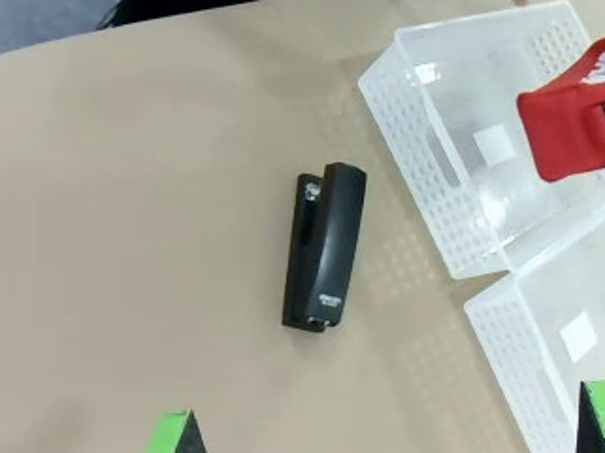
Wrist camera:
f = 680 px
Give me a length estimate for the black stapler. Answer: approx. 0.118 meters
